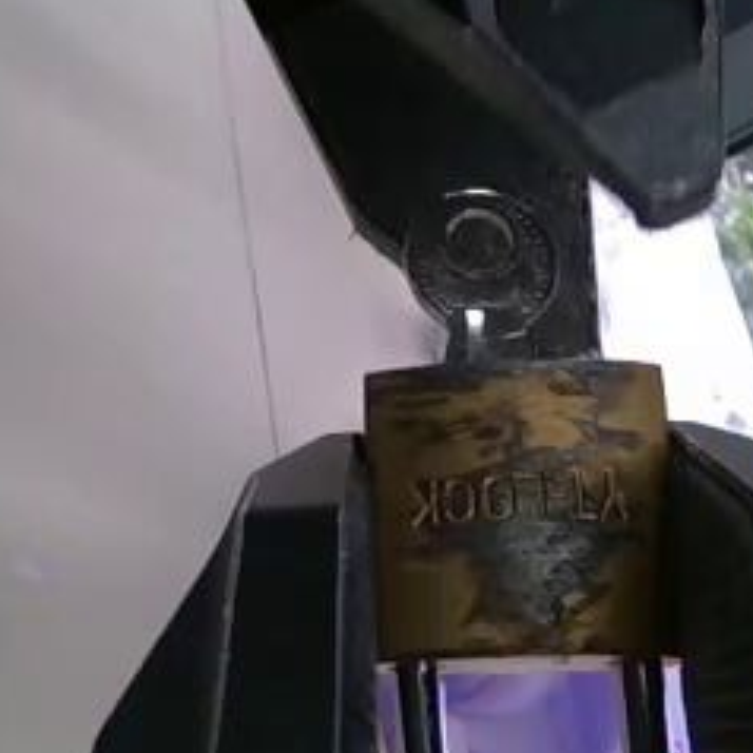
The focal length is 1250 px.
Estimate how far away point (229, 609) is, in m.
0.07
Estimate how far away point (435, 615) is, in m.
0.09
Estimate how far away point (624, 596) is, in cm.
9.3
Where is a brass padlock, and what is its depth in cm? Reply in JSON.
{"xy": [510, 498], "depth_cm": 9.5}
